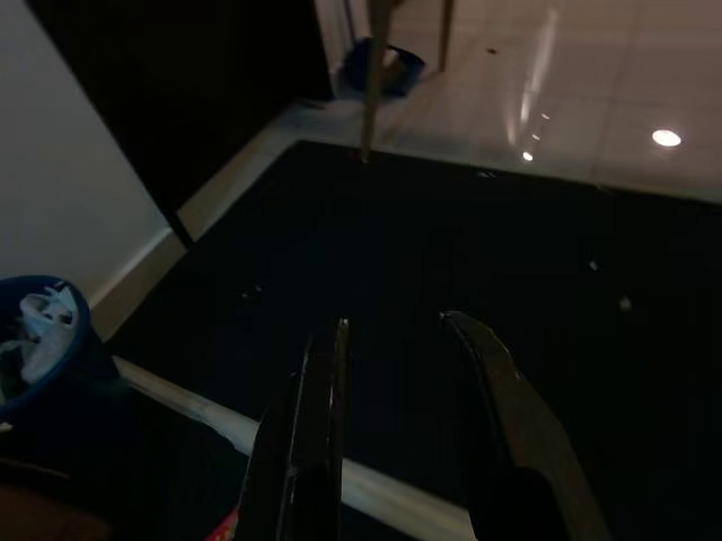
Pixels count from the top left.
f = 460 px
> I'm trying to tell which is farther from the camera, the spot at pixel 37,315 or the spot at pixel 197,245.
The spot at pixel 197,245.
> I need to know which is nearer the camera, the spot at pixel 207,232 or the spot at pixel 104,153.
The spot at pixel 104,153.
> What's the z-distance of the spot at pixel 628,316 from the camera? Write numbers in words.
Nine hundred twenty millimetres.
> Depth of the spot at pixel 186,417 from the viewer? Write numbers in words.
Nine hundred thirty-five millimetres.
> Could you estimate how far the spot at pixel 102,361 is from the camera? Write numbers in words.
Eight hundred sixty-six millimetres.
> Distance, the spot at pixel 104,153 to the spot at pixel 207,232? Write numbers in words.
Three hundred sixty-seven millimetres.
